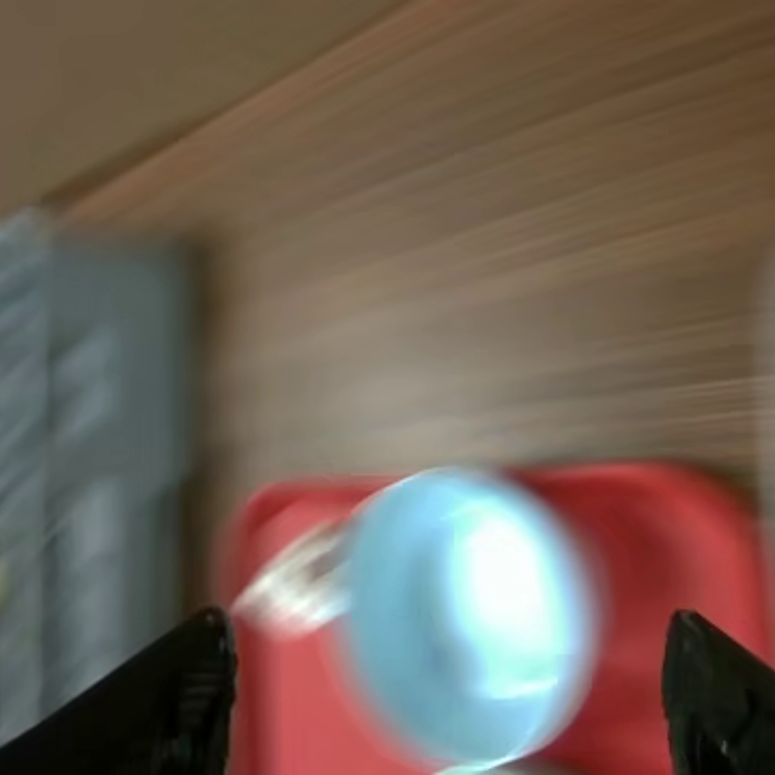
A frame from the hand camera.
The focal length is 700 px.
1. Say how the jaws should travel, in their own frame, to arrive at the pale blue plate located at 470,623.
Right 0.4 inches, down 6.6 inches and forward 7.2 inches
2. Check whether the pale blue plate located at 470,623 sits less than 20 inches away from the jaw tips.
Yes
